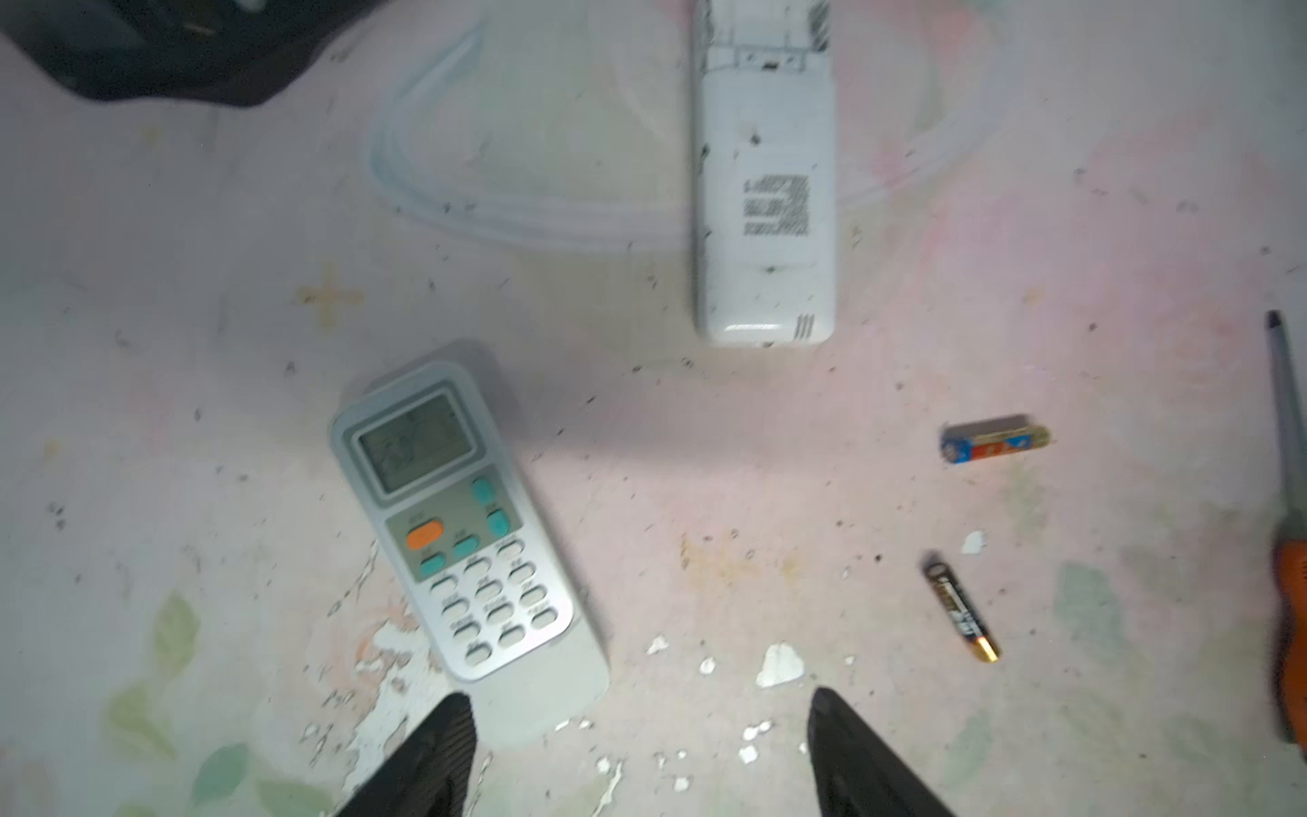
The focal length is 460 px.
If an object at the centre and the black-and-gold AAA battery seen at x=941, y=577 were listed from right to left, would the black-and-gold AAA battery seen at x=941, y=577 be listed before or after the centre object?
before
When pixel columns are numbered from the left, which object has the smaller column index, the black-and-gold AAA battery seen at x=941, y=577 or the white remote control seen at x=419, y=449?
the white remote control
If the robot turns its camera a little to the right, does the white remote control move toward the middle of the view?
no
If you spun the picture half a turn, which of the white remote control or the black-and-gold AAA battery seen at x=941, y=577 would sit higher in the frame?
the black-and-gold AAA battery
